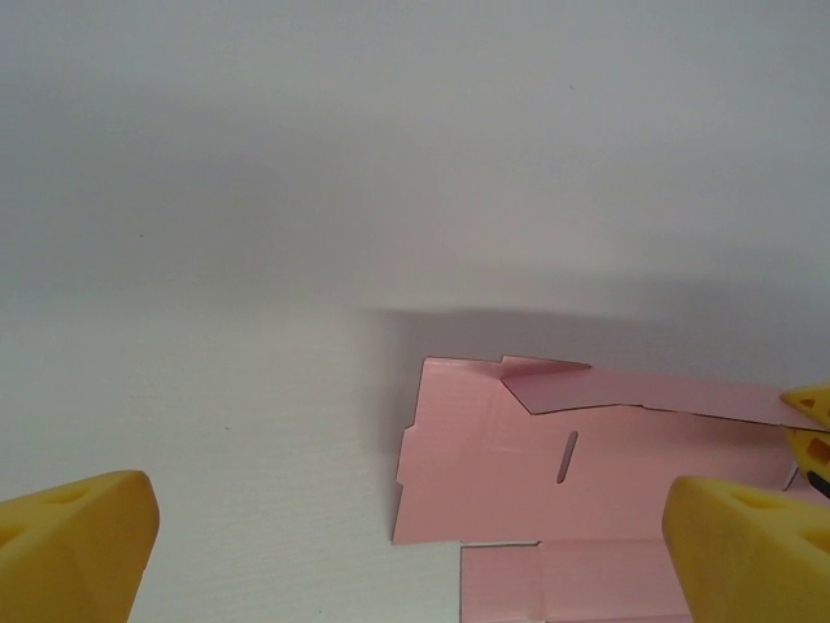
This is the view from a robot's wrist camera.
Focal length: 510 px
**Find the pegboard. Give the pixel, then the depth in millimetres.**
not in this picture

**Teleop check — nudging the hand 74 millimetres forward, would it still be short of the paper box at (518, 454)? (yes/no)**
yes

